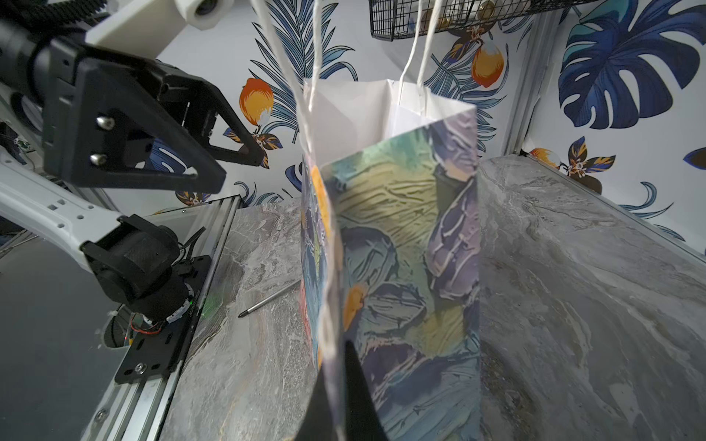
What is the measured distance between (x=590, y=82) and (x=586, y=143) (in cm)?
10.9

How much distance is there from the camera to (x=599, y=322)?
302 millimetres

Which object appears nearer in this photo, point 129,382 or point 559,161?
point 129,382

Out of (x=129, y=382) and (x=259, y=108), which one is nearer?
(x=129, y=382)

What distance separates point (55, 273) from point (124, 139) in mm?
594

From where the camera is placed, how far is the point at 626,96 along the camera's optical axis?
43.1 cm

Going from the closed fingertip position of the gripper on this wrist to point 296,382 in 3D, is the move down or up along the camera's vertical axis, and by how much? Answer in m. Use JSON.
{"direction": "down", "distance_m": 0.135}

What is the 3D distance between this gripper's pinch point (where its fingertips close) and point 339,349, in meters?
0.01

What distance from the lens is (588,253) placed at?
14.93 inches

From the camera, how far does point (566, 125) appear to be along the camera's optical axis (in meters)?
0.55

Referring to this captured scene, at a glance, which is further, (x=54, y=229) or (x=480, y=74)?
(x=480, y=74)

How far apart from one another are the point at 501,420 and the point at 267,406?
246 millimetres

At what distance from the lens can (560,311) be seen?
0.32 metres

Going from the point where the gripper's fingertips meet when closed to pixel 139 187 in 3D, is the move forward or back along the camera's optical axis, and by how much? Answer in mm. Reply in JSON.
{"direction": "forward", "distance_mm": 57}

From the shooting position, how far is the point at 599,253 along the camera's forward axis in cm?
37.7

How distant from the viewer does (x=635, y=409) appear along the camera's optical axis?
23.9 centimetres

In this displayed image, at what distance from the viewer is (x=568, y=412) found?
0.799 feet

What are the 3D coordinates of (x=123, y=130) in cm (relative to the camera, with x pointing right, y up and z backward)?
(-12.6, 4.6, -14.2)

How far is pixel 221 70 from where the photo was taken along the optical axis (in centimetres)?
49.0

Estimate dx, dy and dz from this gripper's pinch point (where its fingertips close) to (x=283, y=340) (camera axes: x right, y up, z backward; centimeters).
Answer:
(-8.1, -10.8, -24.2)

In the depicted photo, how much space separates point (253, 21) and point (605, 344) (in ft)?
2.24

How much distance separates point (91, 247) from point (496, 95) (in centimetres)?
79.4

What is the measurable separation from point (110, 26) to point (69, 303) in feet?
1.72

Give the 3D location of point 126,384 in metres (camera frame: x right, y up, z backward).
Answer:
(-0.276, -0.202, -0.315)

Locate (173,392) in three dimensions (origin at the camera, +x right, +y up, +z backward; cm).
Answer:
(-21.1, -20.6, -30.9)

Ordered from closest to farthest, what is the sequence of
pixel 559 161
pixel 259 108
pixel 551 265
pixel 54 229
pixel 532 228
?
pixel 54 229 < pixel 551 265 < pixel 532 228 < pixel 259 108 < pixel 559 161

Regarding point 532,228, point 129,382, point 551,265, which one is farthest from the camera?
point 532,228
